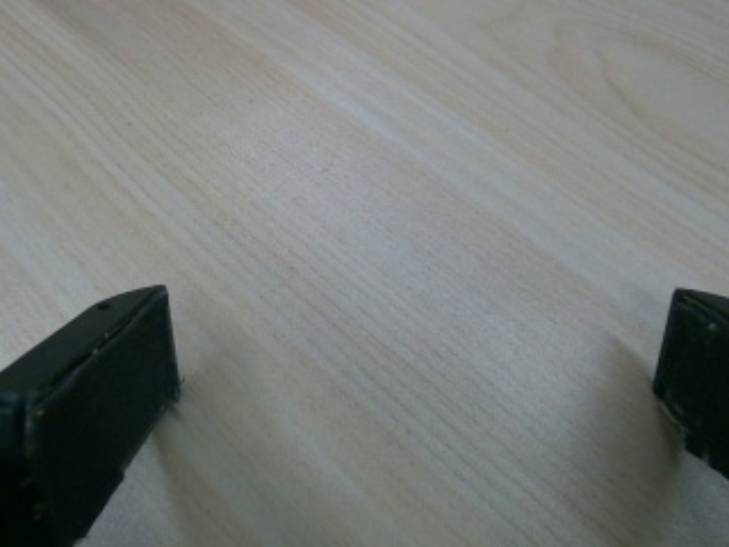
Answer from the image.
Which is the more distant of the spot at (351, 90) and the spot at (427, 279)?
spot at (351, 90)
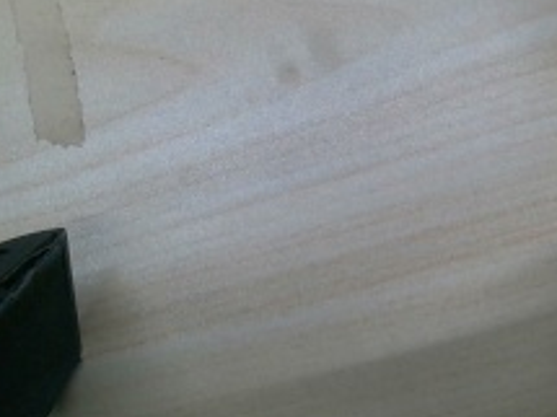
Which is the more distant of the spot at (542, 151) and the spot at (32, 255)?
spot at (542, 151)
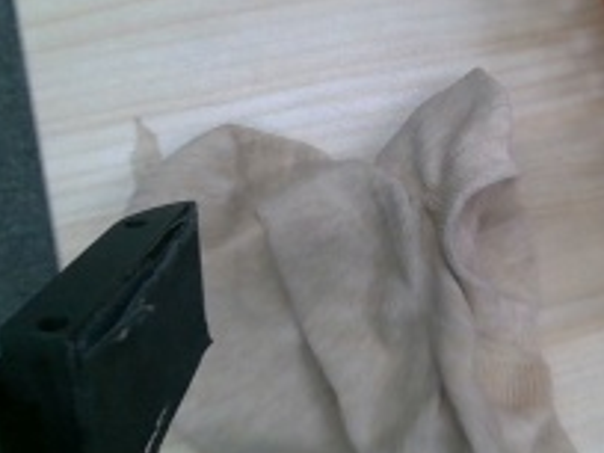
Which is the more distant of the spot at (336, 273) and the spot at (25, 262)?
spot at (25, 262)
